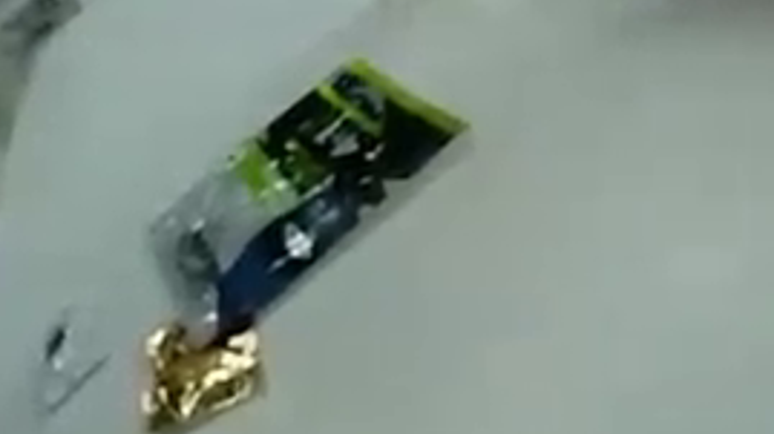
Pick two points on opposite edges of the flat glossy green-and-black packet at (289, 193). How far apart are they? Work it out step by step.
Actual span ~ 15.9 cm
Edge pixels: (173, 300), (403, 90)
Span in the image = sqrt((403 - 173)**2 + (300 - 90)**2) = 311 px
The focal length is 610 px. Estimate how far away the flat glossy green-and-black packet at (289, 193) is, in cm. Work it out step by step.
Distance from the camera = focal length * actual span / span in the image = 610 * 15.9 / 311 = 31.2 cm
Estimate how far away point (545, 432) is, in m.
0.18
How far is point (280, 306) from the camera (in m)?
0.25
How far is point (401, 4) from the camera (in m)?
0.38
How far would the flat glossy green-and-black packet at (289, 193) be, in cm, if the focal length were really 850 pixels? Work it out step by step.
Distance from the camera = focal length * actual span / span in the image = 850 * 15.9 / 311 = 43.5 cm
